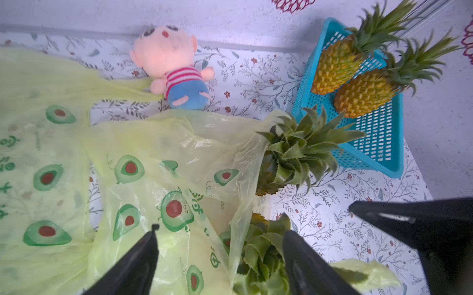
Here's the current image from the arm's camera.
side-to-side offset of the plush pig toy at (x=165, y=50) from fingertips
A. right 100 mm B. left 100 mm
B.
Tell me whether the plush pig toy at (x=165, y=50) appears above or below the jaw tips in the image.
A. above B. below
A.
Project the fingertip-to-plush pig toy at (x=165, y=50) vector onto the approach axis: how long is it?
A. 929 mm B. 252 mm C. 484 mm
B.
